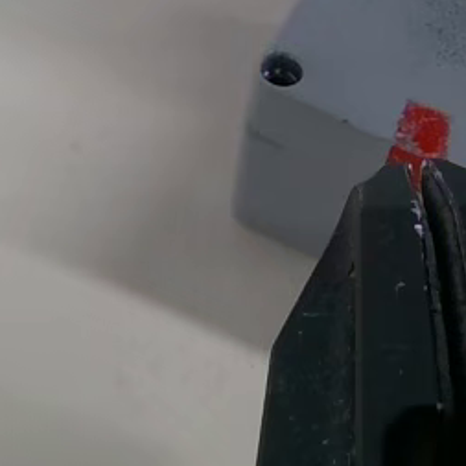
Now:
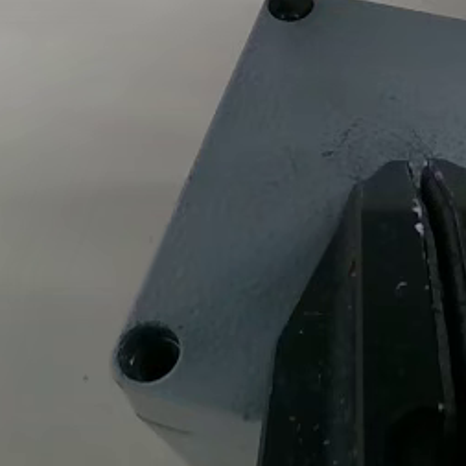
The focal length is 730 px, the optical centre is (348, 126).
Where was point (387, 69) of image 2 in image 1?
out of view
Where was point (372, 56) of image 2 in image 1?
out of view
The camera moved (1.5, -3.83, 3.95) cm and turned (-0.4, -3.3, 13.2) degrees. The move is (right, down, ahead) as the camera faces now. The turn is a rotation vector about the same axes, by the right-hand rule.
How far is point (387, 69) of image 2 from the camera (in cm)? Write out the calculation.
Match in image 1: out of view, so can't triangulate
Depth ≈ 11.9 cm
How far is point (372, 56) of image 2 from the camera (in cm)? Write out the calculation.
Match in image 1: out of view, so can't triangulate
Depth ≈ 12.1 cm
